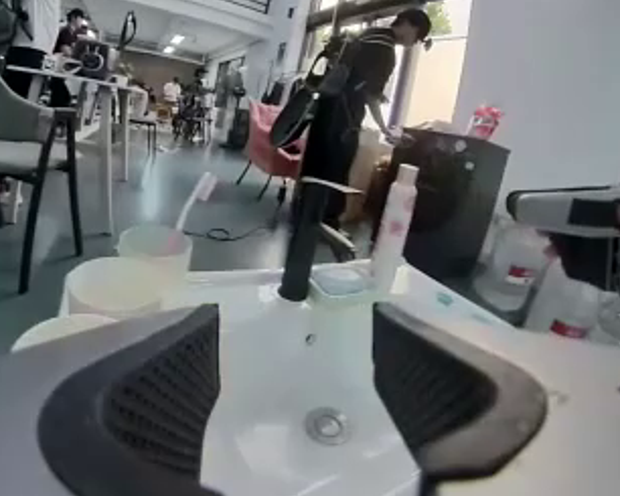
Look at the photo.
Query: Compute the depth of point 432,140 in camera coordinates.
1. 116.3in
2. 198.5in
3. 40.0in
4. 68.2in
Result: 4
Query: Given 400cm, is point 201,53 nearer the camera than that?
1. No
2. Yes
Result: 1
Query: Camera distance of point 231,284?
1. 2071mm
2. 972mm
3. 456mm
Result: 3
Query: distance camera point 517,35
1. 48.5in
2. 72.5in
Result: 2
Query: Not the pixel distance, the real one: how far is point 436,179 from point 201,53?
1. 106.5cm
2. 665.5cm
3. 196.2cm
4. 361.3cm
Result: 2
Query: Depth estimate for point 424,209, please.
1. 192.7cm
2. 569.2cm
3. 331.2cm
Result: 1
